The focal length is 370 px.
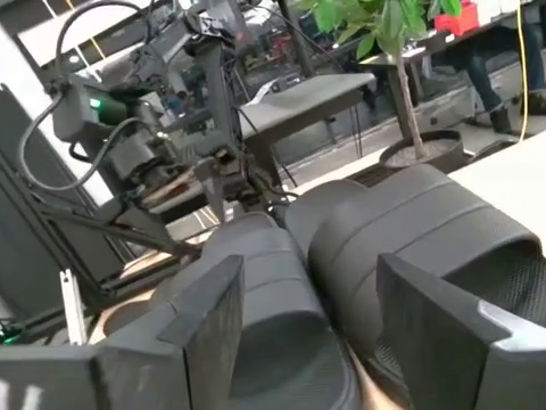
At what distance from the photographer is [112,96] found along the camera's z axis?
0.42m

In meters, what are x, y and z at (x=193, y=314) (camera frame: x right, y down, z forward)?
(-0.015, 0.020, 0.068)

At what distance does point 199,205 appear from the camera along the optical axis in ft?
3.31

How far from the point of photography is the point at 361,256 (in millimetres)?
183

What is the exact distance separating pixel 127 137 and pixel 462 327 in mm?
422

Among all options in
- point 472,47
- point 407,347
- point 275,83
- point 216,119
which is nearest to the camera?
point 407,347

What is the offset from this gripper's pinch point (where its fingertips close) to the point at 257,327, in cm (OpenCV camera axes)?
(-2.0, 4.3, 7.5)

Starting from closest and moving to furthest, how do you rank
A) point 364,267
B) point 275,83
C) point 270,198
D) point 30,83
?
point 364,267
point 270,198
point 275,83
point 30,83

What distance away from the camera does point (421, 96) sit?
3495mm

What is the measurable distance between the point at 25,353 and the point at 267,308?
0.519ft

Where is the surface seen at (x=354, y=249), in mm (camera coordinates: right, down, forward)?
(42, 23, 187)

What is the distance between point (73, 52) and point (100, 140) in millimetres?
3413

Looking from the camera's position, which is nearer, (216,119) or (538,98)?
(216,119)

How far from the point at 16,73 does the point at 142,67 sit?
11.484ft

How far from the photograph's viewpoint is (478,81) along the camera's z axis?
2.74 meters

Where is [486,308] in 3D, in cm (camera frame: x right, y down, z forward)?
(4.1, 2.0, 7.0)

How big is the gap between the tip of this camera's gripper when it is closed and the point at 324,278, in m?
0.10

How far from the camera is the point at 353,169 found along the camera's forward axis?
82.2 cm

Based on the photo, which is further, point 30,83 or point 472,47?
point 30,83

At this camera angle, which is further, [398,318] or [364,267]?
[364,267]

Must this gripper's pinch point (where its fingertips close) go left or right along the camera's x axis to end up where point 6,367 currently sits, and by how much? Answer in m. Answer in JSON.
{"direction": "left", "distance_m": 0.038}

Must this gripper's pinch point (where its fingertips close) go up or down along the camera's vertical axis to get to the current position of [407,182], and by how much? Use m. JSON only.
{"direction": "up", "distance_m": 0.031}

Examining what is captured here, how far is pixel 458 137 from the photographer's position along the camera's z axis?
52.8 centimetres

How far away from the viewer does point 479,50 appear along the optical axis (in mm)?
2638

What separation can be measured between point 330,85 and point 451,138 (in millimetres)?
622

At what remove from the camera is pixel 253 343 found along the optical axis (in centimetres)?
18.4
